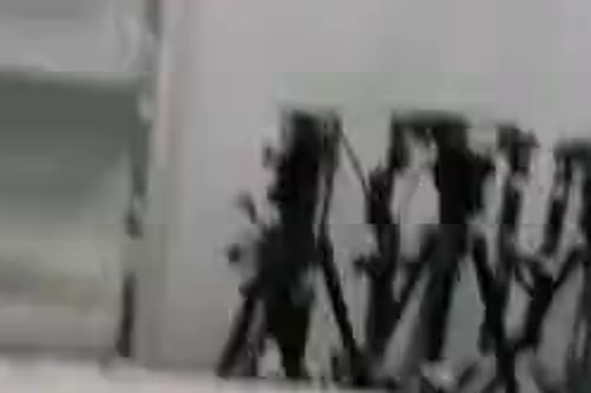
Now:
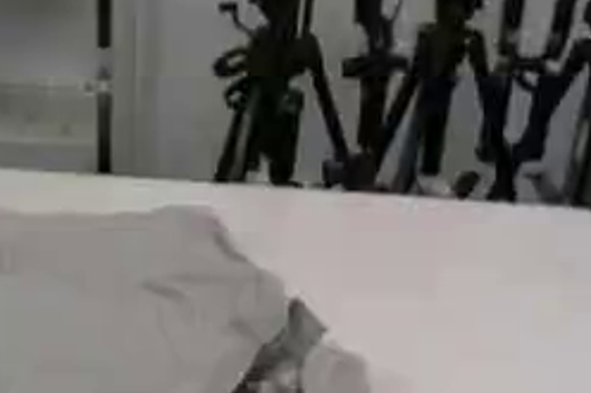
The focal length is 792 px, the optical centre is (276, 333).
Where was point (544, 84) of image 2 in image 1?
[540, 283]
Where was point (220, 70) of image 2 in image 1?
[233, 257]
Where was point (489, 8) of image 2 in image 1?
[489, 214]
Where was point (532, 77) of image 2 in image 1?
[529, 276]
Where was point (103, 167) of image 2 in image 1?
[123, 345]
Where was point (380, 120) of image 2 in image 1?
[386, 310]
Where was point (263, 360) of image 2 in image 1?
out of view
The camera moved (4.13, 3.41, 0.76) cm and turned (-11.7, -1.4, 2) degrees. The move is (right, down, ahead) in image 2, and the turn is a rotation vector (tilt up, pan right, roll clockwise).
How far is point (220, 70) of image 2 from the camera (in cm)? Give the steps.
Match in image 1: (233, 257)
Lens distortion: small
Corrected for the turn = (233, 257) rotated by (11.7, 1.4, -2) degrees = (245, 90)
Shift in x = 245 − 220 = 25 px
Pixels from centre = 245 − 276 = -31 px
Depth = (focal length × move right − pixels from centre × move ahead) ÷ shift = (792 × 4.13 − (-31) × 0.76) ÷ 25 = (3270.96 − (-23.56)) ÷ 25 = 3294.52 ÷ 25 = 131.8 cm
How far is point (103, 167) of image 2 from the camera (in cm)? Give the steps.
Match in image 1: (123, 345)
Lens distortion: small
Corrected for the turn = (123, 345) rotated by (11.7, 1.4, -2) degrees = (138, 187)
Shift in x = 138 − 103 = 35 px
Pixels from centre = 138 − 276 = -138 px
Depth = (focal length × move right − pixels from centre × move ahead) ÷ shift = (792 × 4.13 − (-138) × 0.76) ÷ 35 = (3270.96 − (-104.88)) ÷ 35 = 3375.84 ÷ 35 = 96.5 cm
